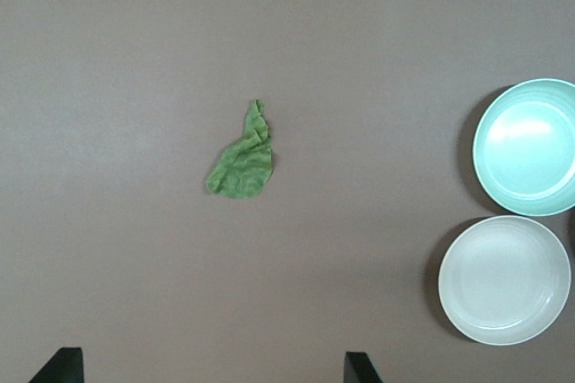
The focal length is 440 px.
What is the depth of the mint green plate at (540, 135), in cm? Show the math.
Physical size ≈ 19.7 cm
Edges: (538, 79), (538, 215)
Apparent size = 215 − 79 = 136 px
Depth = focal length × physical size / apparent size = 440 × 19.7 / 136 = 63.7 cm
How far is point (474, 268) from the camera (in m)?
0.671
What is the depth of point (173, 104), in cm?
65.4
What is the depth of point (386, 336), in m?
0.687
